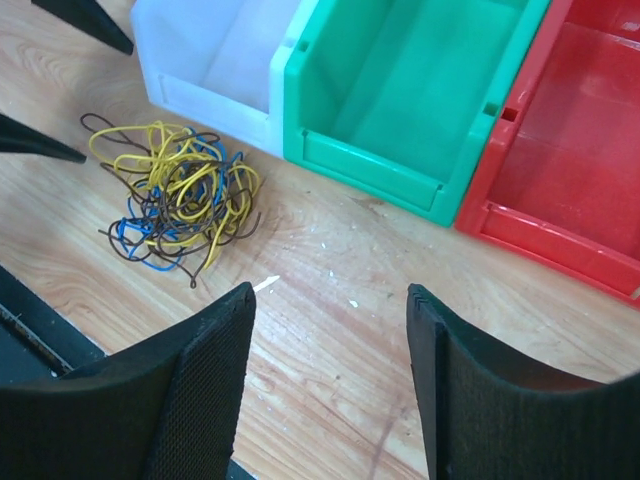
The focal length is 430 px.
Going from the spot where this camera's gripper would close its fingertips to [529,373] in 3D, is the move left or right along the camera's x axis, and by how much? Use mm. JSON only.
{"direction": "right", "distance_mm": 31}

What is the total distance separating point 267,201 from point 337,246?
0.07 meters

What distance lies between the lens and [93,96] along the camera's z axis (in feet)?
1.27

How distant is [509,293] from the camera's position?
0.883ft

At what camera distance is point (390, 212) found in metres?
0.30

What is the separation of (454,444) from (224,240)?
269 millimetres

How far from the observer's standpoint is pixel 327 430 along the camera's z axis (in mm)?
288

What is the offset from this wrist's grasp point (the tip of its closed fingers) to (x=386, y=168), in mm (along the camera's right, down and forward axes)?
(36, -62, 107)

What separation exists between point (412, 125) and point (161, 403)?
268 mm

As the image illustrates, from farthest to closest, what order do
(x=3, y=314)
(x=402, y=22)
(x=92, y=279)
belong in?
(x=3, y=314) → (x=92, y=279) → (x=402, y=22)

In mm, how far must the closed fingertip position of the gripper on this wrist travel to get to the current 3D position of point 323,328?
156

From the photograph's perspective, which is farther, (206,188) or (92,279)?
(92,279)

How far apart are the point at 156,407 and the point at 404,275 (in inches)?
9.13

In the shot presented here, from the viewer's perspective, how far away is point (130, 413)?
0.07 metres

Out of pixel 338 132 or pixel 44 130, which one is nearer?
pixel 338 132

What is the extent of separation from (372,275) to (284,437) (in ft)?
0.41

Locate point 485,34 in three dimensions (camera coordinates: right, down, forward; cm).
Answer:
(11.8, -14.7, 29.7)

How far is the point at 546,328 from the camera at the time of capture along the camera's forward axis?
260 millimetres

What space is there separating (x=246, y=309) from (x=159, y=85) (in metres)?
0.23

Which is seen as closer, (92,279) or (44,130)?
(92,279)

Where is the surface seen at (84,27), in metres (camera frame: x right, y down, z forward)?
(-0.157, -0.143, 0.297)

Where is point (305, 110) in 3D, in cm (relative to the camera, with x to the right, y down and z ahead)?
(-0.8, -8.0, 26.6)

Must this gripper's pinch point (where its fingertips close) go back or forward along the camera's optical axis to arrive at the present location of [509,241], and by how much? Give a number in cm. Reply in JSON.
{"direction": "forward", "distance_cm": 9.5}

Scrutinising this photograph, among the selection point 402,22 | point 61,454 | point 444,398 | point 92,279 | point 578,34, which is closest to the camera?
point 61,454

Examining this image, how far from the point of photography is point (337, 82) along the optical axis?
290 mm

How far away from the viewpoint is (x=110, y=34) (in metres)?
0.30

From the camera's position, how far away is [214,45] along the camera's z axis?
0.34m
